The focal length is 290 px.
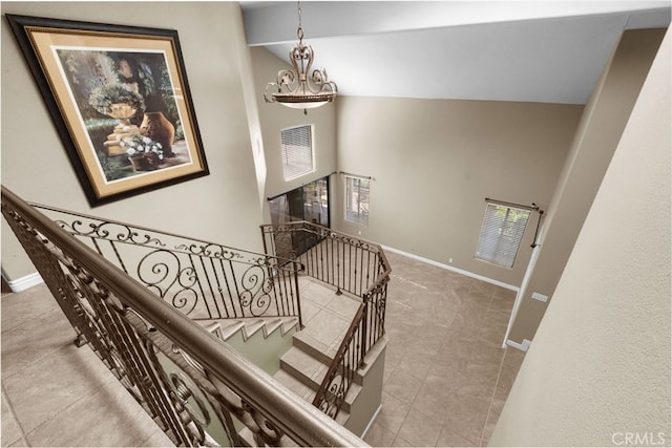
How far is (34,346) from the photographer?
5.60ft

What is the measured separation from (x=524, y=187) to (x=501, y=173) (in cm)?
49

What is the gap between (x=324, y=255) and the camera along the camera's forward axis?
8062 millimetres

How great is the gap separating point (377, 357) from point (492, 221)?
4566mm

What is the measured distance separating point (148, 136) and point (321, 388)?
295 centimetres

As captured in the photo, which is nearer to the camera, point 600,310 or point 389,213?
point 600,310

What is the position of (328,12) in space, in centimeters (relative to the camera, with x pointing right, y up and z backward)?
(-10, 260, -350)

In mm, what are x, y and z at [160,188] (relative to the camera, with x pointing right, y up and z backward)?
(-1928, 391, -3125)

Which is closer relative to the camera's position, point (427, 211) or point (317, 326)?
point (317, 326)

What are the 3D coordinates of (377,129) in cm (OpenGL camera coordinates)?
(101, 229, -692)

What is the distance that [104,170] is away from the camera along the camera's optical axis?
2.69 m

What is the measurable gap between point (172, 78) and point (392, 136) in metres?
4.89

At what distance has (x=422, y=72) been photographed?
5.03 metres

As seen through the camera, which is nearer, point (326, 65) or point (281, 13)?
point (281, 13)

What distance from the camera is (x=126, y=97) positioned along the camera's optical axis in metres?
2.70

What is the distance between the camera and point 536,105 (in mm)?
5090

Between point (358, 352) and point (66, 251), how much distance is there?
261cm

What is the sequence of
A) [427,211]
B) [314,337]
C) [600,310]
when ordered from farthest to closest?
[427,211] → [314,337] → [600,310]

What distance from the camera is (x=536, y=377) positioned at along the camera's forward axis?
4.57 ft

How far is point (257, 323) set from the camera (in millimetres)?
3066

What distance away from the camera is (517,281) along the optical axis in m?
6.27

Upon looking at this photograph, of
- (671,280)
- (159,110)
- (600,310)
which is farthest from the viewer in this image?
(159,110)

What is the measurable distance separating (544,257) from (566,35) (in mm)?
2787
